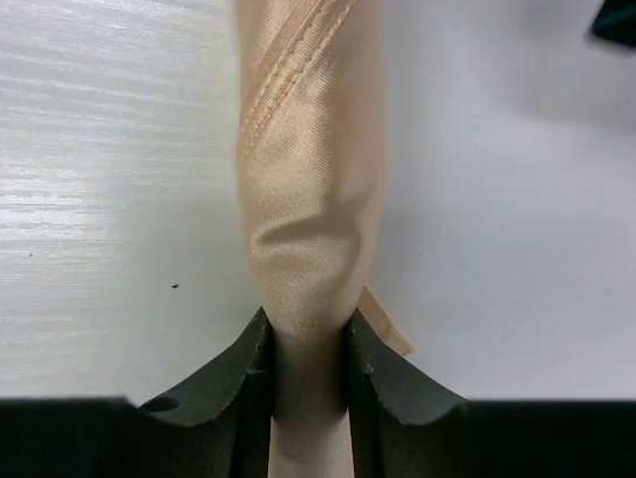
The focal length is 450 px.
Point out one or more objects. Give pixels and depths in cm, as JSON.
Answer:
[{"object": "rolled napkin", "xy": [308, 196], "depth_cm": 11.9}]

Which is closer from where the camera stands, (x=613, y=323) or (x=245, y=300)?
(x=245, y=300)

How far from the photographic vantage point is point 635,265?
0.20 m

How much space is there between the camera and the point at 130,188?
0.423 ft

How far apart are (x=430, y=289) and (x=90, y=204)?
0.12 m

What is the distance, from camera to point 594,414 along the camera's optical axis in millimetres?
34

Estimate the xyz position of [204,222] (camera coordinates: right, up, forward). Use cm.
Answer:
(-3.5, 0.5, 13.8)

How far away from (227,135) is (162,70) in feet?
0.08

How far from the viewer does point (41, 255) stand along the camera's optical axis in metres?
0.13

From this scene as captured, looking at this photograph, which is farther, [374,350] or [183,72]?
[183,72]

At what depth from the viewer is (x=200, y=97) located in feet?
0.42

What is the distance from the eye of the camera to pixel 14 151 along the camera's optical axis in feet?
0.39

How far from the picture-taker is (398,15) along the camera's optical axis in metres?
0.14

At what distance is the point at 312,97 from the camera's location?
0.383 ft

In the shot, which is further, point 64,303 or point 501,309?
point 501,309

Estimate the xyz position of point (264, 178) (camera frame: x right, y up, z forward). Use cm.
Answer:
(-1.4, 1.6, 12.1)

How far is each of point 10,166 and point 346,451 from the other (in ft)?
0.42
